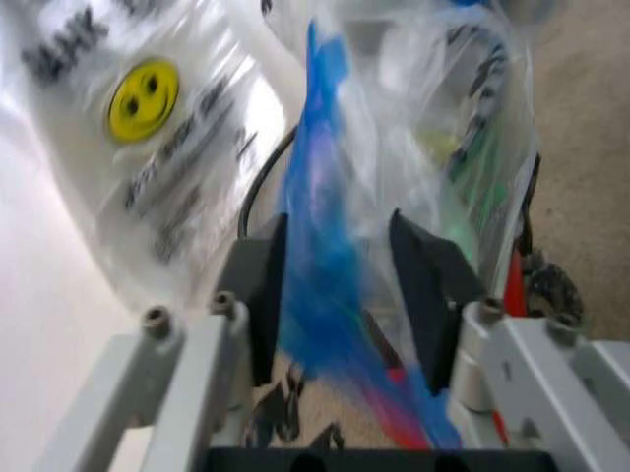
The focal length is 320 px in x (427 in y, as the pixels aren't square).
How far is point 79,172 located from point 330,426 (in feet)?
1.27

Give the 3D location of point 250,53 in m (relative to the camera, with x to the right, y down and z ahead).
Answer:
(-0.100, -0.222, 0.509)

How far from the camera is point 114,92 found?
40.4cm

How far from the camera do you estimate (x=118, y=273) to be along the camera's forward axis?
407 mm

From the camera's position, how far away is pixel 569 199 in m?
0.43

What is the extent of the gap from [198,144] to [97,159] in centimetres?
13.2

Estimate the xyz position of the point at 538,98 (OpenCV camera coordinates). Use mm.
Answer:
(410, -191, 578)

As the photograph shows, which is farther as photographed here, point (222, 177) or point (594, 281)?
point (222, 177)

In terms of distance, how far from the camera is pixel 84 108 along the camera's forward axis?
15.22 inches

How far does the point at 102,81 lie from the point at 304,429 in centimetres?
43.8

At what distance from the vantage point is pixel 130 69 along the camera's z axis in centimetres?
41.1

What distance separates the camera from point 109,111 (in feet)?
1.32

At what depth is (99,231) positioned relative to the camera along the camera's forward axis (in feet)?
1.22

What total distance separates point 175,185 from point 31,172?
0.524 feet

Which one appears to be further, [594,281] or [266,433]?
[266,433]

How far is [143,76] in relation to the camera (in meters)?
0.42
